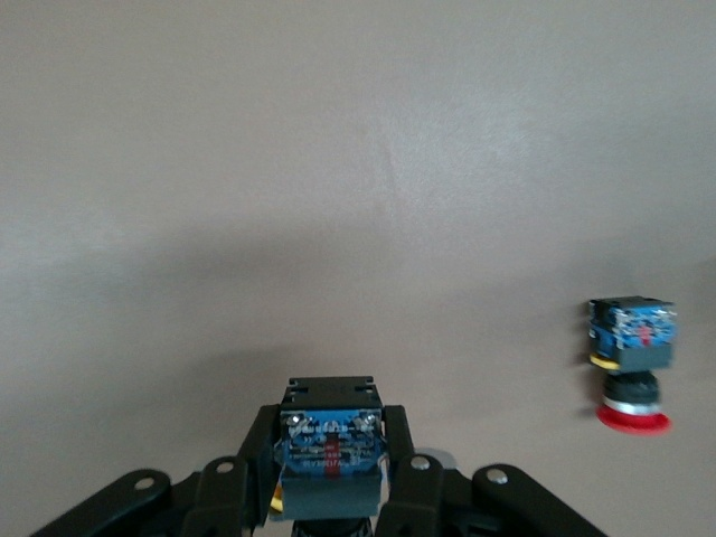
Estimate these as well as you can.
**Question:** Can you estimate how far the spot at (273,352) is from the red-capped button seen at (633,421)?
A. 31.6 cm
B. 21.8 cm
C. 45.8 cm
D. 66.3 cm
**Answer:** B

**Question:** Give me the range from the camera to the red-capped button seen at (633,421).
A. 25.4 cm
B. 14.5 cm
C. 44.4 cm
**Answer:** A

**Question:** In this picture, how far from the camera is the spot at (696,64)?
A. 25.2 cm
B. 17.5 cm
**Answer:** A

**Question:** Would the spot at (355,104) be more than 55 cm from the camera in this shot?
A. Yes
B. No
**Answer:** B

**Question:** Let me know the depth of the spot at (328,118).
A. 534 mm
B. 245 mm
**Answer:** B

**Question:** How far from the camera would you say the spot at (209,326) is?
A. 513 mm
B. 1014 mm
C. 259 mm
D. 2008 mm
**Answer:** C

